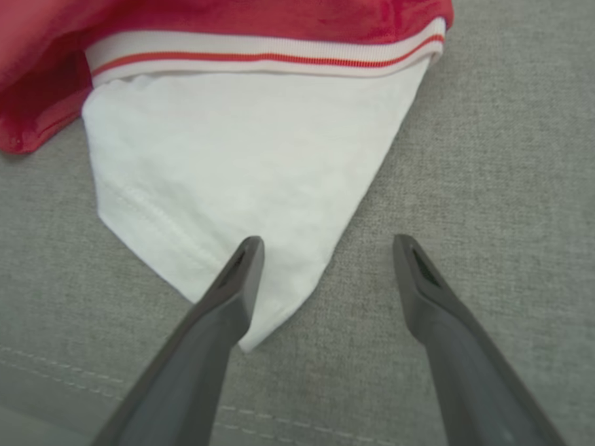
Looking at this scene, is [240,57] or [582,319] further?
[240,57]

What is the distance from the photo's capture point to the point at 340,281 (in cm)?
10.5

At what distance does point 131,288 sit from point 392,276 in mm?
95

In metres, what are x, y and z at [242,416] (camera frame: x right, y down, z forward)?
(-0.017, 0.059, 0.101)

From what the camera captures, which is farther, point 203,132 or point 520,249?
point 203,132

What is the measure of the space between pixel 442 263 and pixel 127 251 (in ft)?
0.378

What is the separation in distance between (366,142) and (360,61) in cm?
3.8

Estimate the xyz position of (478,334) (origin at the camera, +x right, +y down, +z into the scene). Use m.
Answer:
(0.040, 0.025, 0.069)

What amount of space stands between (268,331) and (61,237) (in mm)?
99

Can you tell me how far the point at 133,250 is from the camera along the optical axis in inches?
4.94

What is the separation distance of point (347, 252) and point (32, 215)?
14.0cm

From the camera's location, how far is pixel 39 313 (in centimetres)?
12.9

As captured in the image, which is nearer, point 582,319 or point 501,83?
point 582,319

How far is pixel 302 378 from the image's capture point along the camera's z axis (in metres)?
0.099

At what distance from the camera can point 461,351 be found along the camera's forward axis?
0.221 feet

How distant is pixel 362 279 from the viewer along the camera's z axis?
4.09 inches

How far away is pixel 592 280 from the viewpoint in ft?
0.291

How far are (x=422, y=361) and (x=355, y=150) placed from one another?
7.3 centimetres

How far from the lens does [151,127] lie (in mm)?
128

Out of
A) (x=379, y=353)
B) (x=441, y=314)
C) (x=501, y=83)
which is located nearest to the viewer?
(x=441, y=314)

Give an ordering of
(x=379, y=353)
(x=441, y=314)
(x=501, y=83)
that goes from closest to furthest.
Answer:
1. (x=441, y=314)
2. (x=379, y=353)
3. (x=501, y=83)

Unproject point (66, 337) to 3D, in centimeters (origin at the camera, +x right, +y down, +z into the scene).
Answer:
(-8.6, 4.2, 12.3)

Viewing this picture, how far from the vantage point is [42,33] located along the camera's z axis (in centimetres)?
12.5
